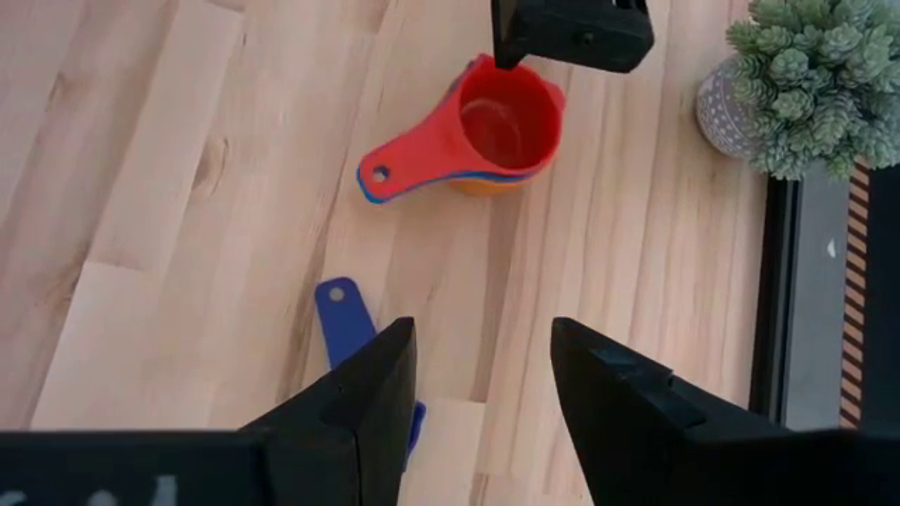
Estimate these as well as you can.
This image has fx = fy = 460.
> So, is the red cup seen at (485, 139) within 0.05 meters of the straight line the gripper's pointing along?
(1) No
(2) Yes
(2)
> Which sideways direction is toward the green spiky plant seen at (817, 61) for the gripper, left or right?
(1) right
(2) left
(1)
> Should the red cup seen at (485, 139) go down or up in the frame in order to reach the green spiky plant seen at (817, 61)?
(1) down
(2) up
(2)
